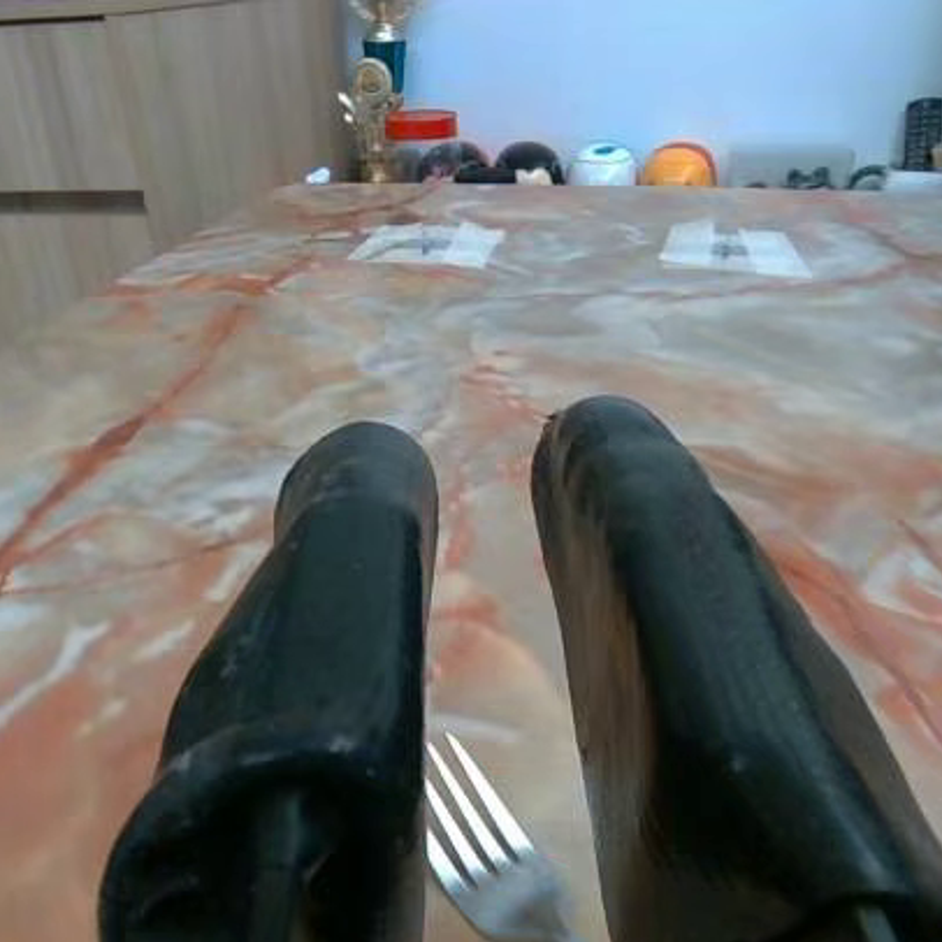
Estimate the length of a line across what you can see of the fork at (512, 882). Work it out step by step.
Physical span ≈ 2.4 cm
Endpoints: (465, 917), (546, 859)
Span in pixels = √((546 − 465)² + (917 − 859)²) = 100 px
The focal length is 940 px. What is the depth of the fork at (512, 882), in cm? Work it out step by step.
Depth = focal length × physical span / span in pixels = 940 × 2.4 / 100 = 22.6 cm
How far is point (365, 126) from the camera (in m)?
1.27
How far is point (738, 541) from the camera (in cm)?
8.1
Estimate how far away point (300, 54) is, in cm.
116.6
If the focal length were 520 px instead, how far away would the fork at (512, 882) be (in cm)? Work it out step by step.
Depth = focal length × physical span / span in pixels = 520 × 2.4 / 100 = 12.5 cm
